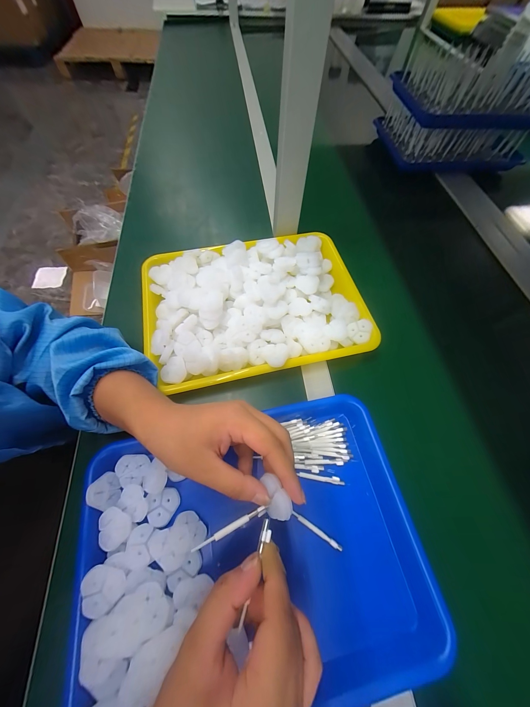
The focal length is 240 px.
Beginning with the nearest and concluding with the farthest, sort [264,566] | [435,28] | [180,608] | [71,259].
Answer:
[264,566] < [180,608] < [71,259] < [435,28]

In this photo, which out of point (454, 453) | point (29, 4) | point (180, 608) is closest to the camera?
point (180, 608)

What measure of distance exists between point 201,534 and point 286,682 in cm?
13.6

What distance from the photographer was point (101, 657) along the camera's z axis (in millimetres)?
191

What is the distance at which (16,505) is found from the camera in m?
0.247

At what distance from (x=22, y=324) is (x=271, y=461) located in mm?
292

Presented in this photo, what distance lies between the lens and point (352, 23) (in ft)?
3.875

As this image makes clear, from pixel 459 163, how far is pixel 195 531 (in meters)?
0.945

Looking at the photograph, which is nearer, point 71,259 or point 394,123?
point 394,123

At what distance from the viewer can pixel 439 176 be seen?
603mm

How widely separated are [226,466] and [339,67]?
2.206m

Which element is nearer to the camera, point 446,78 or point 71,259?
point 446,78

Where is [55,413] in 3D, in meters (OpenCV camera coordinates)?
(-0.241, 0.069, 0.272)

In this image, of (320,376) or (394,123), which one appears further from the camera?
(394,123)

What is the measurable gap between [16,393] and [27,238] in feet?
5.163

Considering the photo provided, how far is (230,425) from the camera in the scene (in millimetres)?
203

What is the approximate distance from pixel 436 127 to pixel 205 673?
35.84 inches

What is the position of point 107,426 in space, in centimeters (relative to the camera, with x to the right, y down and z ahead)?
(-17.9, 8.3, 26.9)

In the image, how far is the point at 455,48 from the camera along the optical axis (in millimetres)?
561

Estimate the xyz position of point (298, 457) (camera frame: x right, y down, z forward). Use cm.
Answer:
(4.0, 12.7, 28.8)

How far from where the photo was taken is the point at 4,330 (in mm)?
239

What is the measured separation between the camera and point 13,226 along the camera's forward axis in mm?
1246

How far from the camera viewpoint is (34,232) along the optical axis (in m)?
1.248
